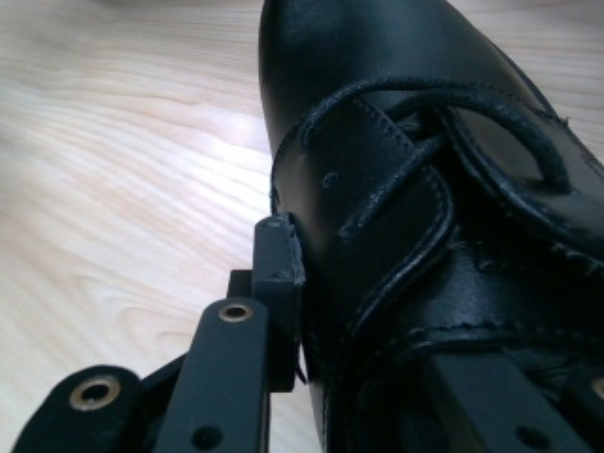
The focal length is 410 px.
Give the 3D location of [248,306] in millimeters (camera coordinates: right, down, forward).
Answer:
(-10, 15, 76)

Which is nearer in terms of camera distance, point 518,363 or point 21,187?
point 518,363

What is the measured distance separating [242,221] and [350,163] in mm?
129

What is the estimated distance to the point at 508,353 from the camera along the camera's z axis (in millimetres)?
63

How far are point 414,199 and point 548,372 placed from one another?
0.03 m

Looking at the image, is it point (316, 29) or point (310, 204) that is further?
point (316, 29)

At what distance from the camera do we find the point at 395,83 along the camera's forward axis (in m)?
0.09

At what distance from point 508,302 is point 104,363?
21.1 centimetres

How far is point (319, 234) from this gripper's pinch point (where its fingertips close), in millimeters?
28

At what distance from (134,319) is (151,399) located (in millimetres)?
165

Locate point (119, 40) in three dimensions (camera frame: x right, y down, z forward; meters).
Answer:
(-0.139, -0.142, 0.303)

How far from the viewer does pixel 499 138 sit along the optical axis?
0.09m

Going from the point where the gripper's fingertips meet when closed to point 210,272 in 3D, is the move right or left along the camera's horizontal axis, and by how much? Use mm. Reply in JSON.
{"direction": "left", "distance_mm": 49}

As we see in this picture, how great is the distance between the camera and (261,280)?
0.258 ft

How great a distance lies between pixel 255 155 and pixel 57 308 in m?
0.15

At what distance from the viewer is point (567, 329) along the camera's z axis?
0.06 metres

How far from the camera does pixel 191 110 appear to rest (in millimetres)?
250

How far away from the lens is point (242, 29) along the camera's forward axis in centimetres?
25.7

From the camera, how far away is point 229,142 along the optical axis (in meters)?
0.23

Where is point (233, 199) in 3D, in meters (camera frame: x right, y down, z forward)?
(-0.037, -0.015, 0.216)

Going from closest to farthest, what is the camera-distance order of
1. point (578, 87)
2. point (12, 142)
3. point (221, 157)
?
point (578, 87)
point (221, 157)
point (12, 142)

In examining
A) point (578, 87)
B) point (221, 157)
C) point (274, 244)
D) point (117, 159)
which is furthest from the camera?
point (117, 159)

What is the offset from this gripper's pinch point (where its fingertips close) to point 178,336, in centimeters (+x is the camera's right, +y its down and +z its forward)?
(-6.4, 4.7, 8.8)

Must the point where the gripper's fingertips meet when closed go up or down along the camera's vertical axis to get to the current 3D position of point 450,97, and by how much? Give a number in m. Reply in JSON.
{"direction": "up", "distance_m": 0.035}

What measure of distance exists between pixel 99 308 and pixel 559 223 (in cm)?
22.8

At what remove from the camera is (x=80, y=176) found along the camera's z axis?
0.27 meters

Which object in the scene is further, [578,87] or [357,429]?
[578,87]
